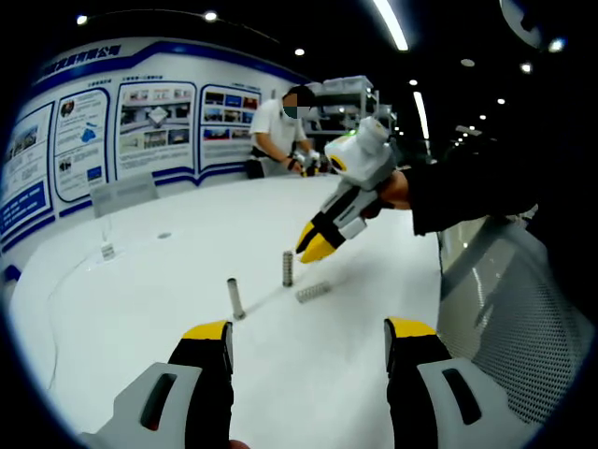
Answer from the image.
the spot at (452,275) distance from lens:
29.5 centimetres.
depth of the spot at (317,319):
23.5 centimetres.
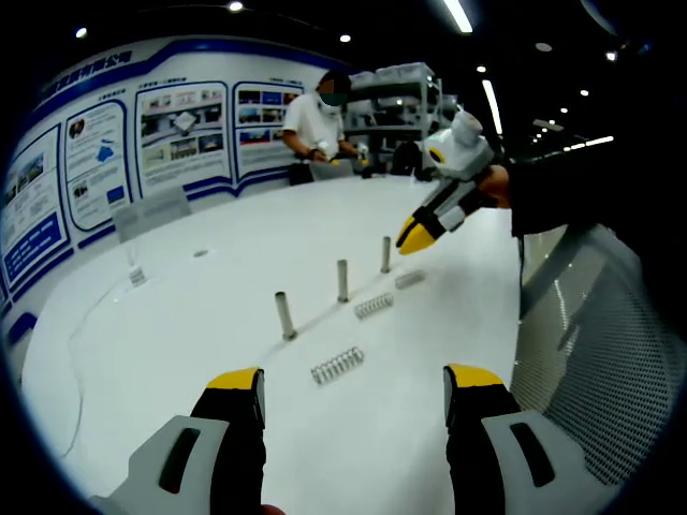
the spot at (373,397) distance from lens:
17.6 centimetres.
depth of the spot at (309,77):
216.9 centimetres.
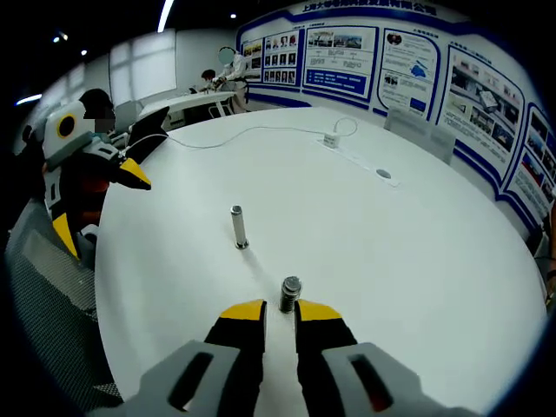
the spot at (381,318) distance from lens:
15.2 centimetres.
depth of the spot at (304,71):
217.9 centimetres.
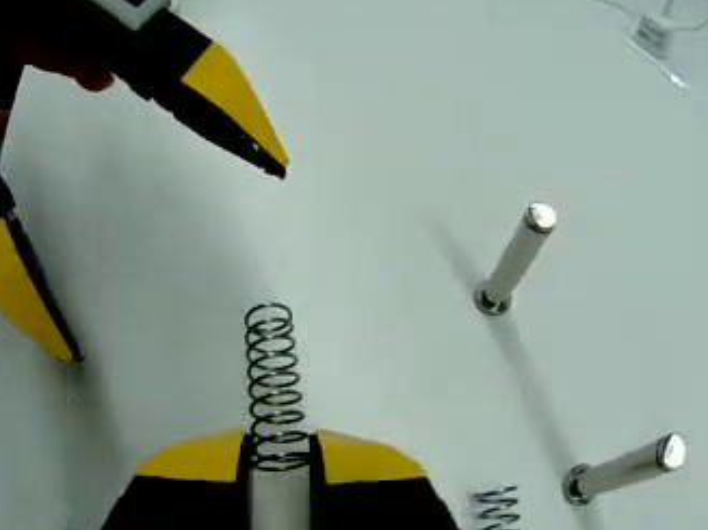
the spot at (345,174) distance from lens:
23.3 centimetres.
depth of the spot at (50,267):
18.6 centimetres.
